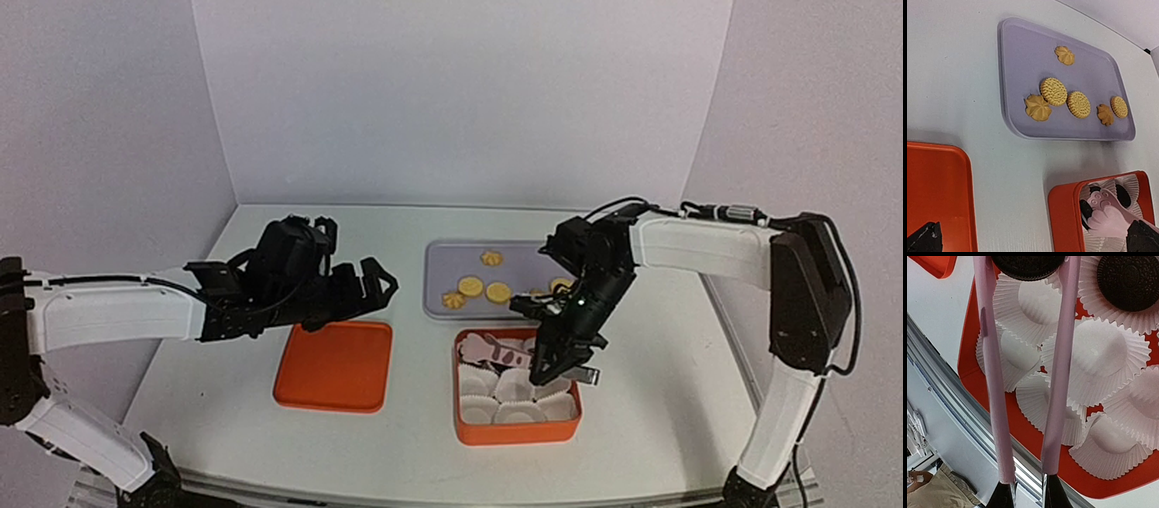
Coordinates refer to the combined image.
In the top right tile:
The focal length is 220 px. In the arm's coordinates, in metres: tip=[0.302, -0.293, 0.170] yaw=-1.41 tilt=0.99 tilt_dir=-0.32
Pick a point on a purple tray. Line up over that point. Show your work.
Purple tray: pixel (1022, 46)
Where the gripper would land: (951, 219)
Offset right in the image: about 0.078 m
Offset up in the image: about 0.272 m
Image right, in the arm's axes = (cos(yaw), sin(yaw)) = (cos(-1.41), sin(-1.41)) = (0.160, -0.987)
Image up, in the arm's axes = (-sin(yaw), cos(yaw)) = (0.987, 0.160)
Move = offset right * image right + offset up * image up = 0.078 * (0.160, -0.987) + 0.272 * (0.987, 0.160) = (0.281, -0.033) m
Goal = tip + move = (0.302, -0.293) + (0.281, -0.033) = (0.583, -0.326) m
Distance to move = sqrt(0.281^2 + (-0.033)^2) = 0.283 m
Lined up already (within 0.02 m)? 0.283 >= 0.02, so no
